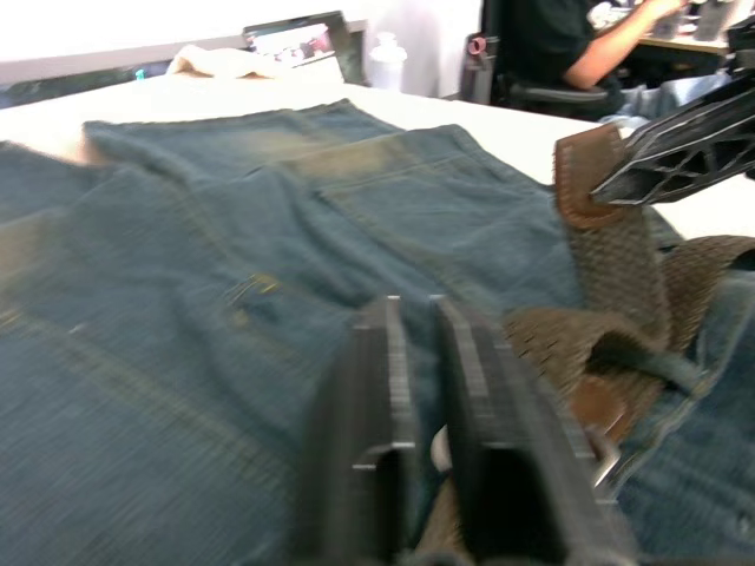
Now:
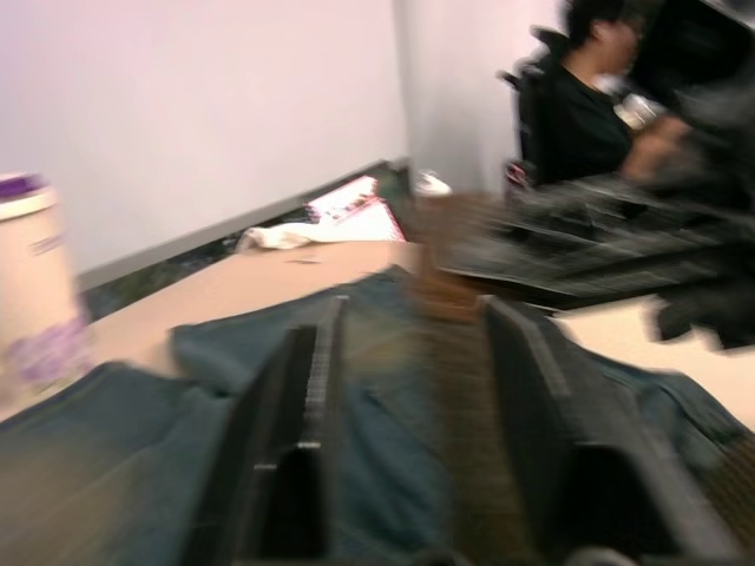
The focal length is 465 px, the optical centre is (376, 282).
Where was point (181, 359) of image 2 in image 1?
[95, 145]
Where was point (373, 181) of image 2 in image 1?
[326, 28]
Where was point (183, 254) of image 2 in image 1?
[97, 71]
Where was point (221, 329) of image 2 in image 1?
[145, 128]
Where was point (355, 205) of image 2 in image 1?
[303, 51]
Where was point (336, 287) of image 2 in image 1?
[281, 111]
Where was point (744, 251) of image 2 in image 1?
moved
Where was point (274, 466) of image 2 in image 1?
on the gripper
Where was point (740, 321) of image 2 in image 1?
moved
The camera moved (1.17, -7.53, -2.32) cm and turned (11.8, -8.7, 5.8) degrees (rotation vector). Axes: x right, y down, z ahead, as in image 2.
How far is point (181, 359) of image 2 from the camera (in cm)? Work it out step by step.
In image 1: (95, 145)
Lens distortion: small
Corrected for the turn = (95, 145) rotated by (-11.8, 8.7, -5.8) degrees = (184, 273)
Disparity in y = 273 - 359 = -86 px
Pixels from centre = 273 - 282 = -9 px
Depth = (focal length * move down - pixels from centre * move ahead) / disparity = (465 * (-7.53) - (-9) * (-2.32)) / (-86) = (-3501.45 - 20.88) / (-86) = -3522.33 / (-86) = 41.0 cm
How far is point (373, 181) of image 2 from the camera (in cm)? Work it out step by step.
In image 1: (326, 28)
Lens distortion: small
Corrected for the turn = (326, 28) rotated by (-11.8, 8.7, -5.8) degrees = (380, 145)
Disparity in y = 145 - 181 = -36 px
Pixels from centre = 145 - 282 = -137 px
Depth = (focal length * move down - pixels from centre * move ahead) / disparity = (465 * (-7.53) - (-137) * (-2.32)) / (-36) = (-3501.45 - 317.84) / (-36) = -3819.29 / (-36) = 106.1 cm
